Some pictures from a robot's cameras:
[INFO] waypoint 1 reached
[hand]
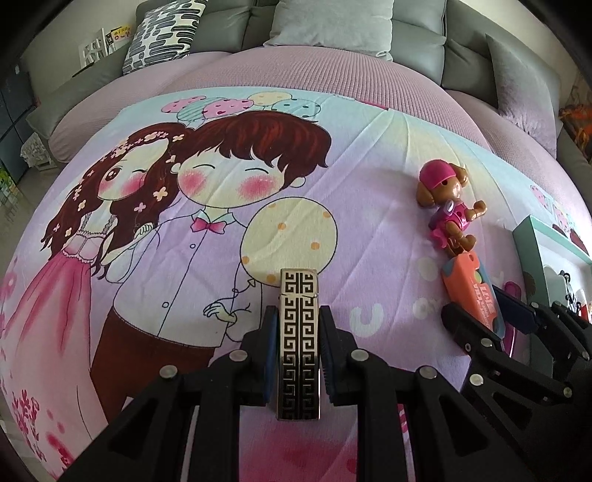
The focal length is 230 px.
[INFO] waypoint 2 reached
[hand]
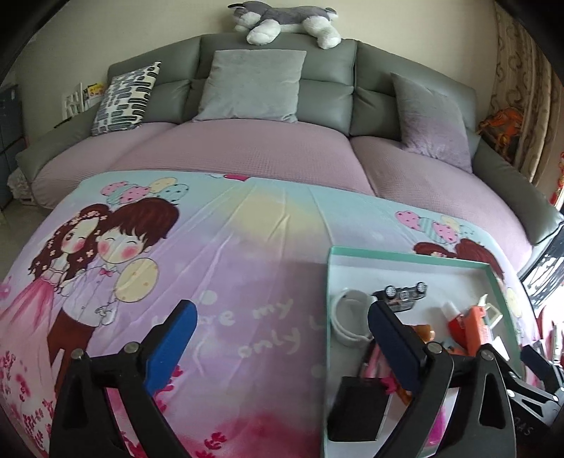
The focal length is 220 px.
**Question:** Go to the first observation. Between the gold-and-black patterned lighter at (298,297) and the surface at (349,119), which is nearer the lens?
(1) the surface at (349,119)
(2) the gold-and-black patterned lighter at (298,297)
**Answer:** (2)

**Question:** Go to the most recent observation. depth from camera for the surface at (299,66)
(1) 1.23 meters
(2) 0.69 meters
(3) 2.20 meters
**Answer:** (2)

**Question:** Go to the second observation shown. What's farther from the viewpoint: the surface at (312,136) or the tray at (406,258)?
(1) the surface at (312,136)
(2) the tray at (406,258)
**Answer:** (1)

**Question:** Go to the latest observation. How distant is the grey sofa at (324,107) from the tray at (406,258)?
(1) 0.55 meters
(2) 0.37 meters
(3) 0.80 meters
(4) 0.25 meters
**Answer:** (3)

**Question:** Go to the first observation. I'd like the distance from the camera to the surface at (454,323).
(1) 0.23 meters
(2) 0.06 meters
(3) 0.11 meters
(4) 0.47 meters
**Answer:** (3)

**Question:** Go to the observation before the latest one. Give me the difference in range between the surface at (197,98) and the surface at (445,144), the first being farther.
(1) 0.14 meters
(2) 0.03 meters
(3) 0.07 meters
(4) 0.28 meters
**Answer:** (2)

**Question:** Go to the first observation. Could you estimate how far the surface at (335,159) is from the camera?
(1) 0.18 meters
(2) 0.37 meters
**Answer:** (1)

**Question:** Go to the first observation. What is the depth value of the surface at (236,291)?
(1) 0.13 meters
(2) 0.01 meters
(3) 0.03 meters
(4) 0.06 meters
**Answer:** (1)

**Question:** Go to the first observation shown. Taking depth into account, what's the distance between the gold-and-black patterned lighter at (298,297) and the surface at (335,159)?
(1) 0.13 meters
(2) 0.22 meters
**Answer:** (1)

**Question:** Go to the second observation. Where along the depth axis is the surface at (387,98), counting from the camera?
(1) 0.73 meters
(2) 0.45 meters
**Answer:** (1)

